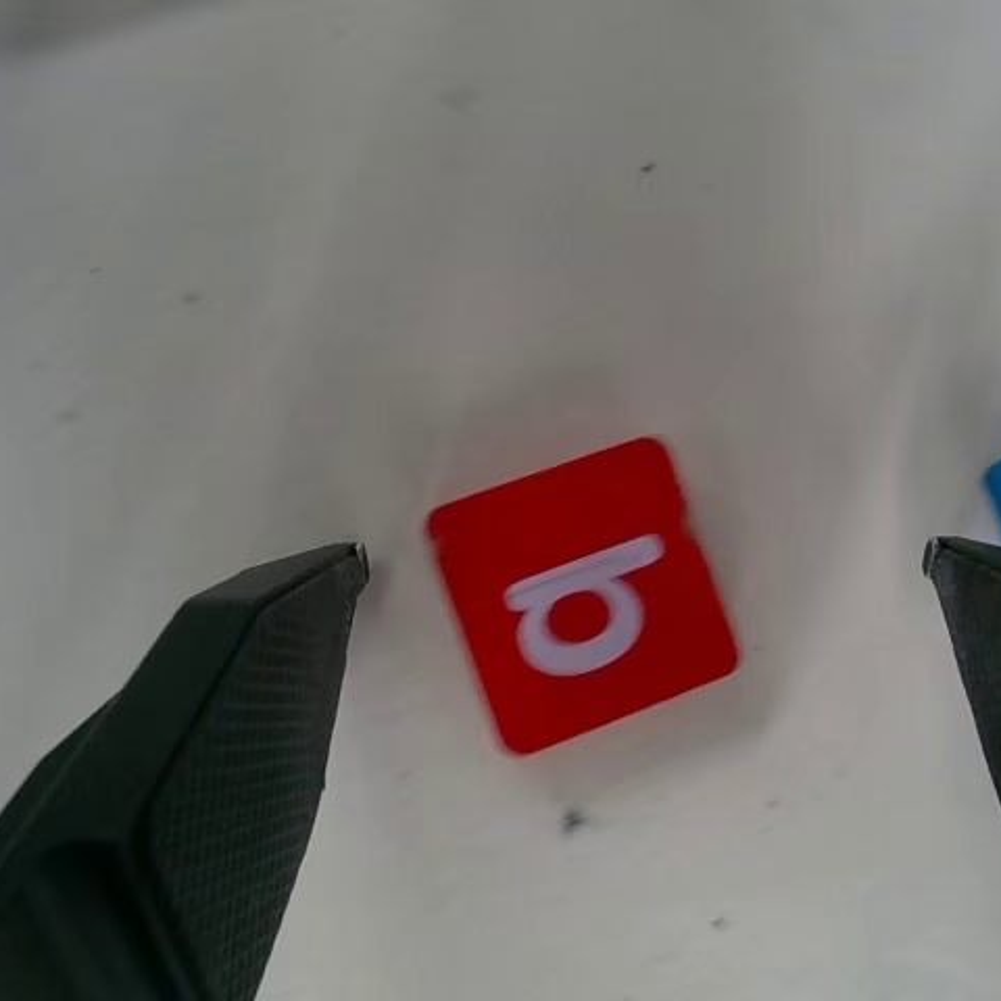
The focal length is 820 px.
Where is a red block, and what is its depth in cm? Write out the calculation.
Pixel: (578, 582)
Edge pixels: (540, 473), (626, 715)
Apparent span = sqrt((626 - 540)^2 + (715 - 473)^2) = 257 px
Actual span ≈ 3.1 cm
Distance = focal length * actual span / apparent span = 820 * 3.1 / 257 = 9.9 cm
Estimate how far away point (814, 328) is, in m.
0.121
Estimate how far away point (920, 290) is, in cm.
12.4
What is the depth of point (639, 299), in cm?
11.6
